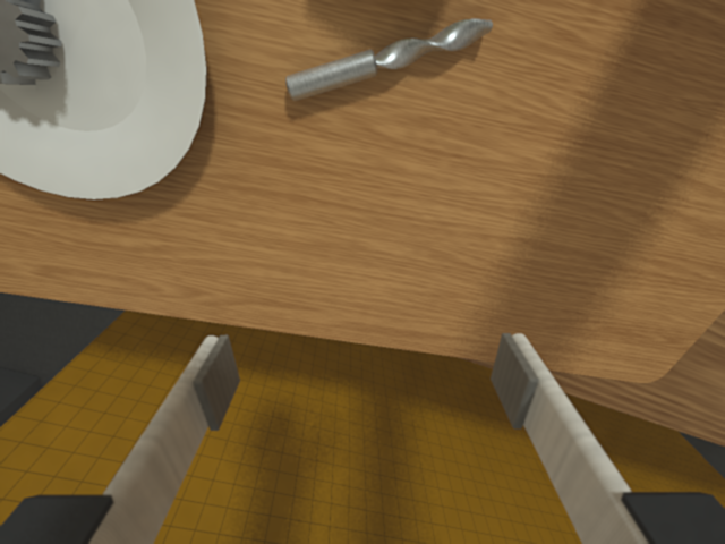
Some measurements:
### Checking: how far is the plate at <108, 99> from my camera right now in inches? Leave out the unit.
6.3

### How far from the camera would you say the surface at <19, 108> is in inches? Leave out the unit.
6.3

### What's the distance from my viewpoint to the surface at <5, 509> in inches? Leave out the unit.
13.0

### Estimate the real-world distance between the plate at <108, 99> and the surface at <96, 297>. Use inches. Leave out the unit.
5.2

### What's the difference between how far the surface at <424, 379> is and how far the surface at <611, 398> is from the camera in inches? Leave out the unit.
19.5

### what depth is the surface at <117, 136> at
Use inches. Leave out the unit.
6.5

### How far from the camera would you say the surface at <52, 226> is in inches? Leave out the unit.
7.7

